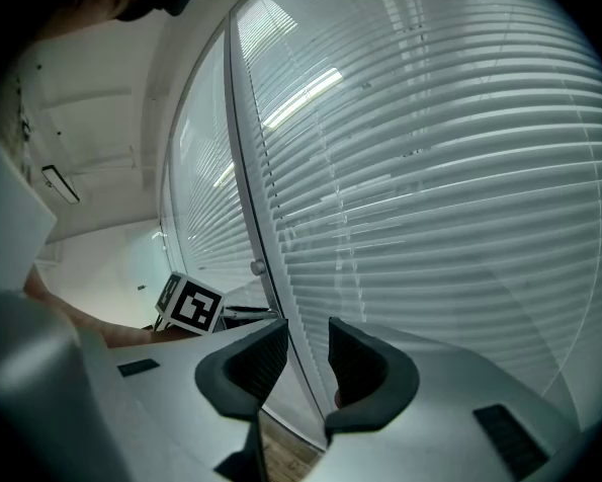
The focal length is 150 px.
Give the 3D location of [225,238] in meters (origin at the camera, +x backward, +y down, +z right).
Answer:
(-0.459, -0.008, -0.239)

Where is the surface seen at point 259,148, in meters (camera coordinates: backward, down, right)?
(-0.289, -0.193, -0.088)

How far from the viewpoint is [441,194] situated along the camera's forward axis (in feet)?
0.422

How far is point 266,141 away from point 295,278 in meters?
0.285

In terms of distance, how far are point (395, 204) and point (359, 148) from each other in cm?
8.8

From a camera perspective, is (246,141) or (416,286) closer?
(416,286)

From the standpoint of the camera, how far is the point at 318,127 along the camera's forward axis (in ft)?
0.678

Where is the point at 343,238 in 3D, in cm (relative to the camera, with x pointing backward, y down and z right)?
(-22.4, -0.4, 6.4)

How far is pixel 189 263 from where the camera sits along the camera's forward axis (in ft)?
3.016

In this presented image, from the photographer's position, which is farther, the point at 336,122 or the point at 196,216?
the point at 196,216

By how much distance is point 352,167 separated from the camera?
19.2 centimetres

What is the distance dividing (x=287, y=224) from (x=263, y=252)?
0.073 m

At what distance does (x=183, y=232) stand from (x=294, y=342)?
0.983 m

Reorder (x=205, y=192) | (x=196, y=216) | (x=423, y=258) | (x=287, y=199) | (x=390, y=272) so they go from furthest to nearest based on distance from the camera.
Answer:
(x=196, y=216), (x=205, y=192), (x=287, y=199), (x=390, y=272), (x=423, y=258)

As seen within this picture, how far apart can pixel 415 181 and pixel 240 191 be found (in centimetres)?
30.3

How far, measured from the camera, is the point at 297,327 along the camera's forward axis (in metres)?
0.313

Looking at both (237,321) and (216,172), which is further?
(216,172)

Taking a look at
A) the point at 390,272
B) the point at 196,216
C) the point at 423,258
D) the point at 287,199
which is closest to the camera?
the point at 423,258

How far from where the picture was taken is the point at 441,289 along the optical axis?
0.143 m

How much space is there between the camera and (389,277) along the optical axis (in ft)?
0.619

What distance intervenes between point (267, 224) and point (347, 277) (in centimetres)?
18.1

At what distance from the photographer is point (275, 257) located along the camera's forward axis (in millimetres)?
305

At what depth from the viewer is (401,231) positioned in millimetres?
169
